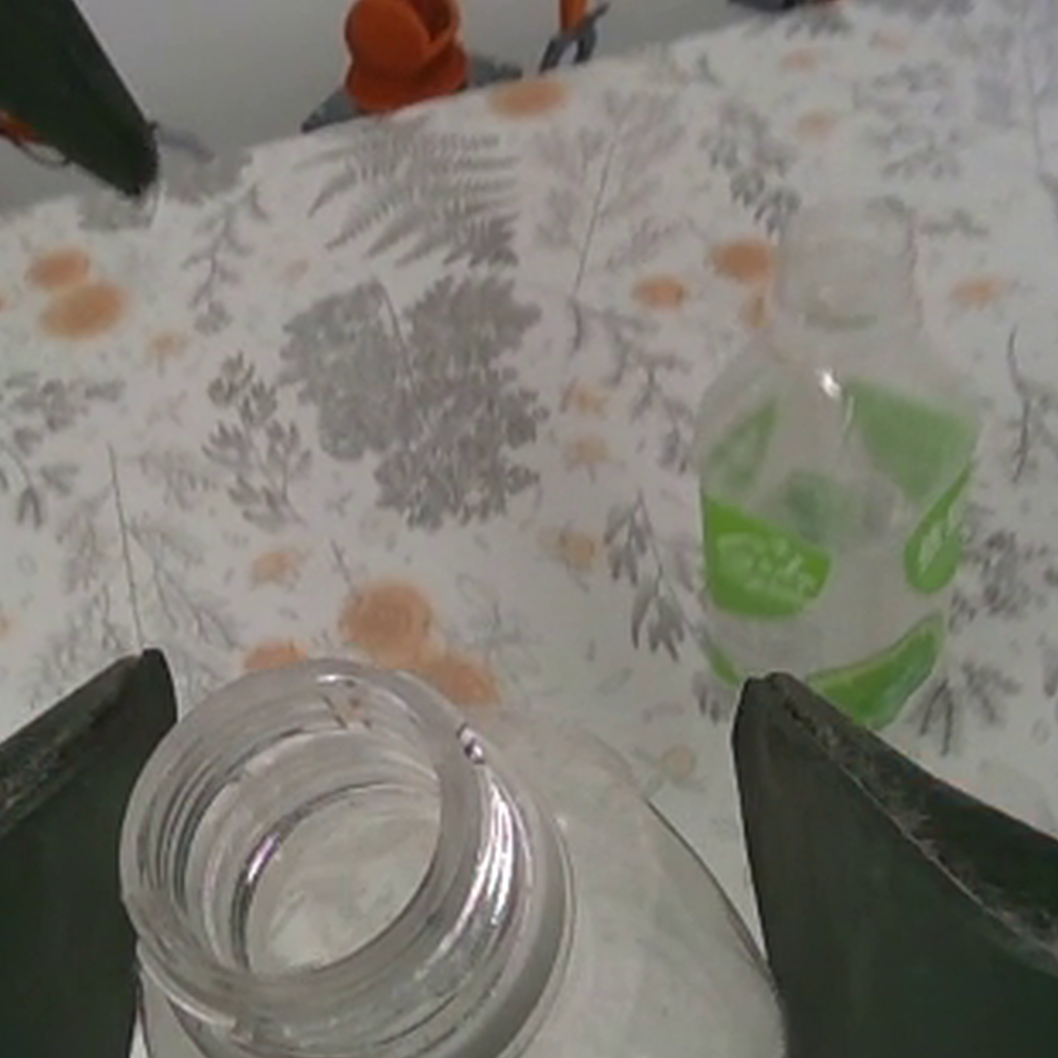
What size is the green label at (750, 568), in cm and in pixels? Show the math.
True size ≈ 3.1 cm
Edges: (705, 547), (813, 598)
Size in the image = √((813 − 705)² + (598 − 547)²) = 119 px
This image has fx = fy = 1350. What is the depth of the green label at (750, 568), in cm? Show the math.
Depth = focal length × true size / size in the image = 1350 × 3.1 / 119 = 35.2 cm
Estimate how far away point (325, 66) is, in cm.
72.3
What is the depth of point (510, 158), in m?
0.63
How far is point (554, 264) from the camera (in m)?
0.56
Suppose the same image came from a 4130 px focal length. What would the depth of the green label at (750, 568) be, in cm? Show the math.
Depth = focal length × true size / size in the image = 4130 × 3.1 / 119 = 107.6 cm
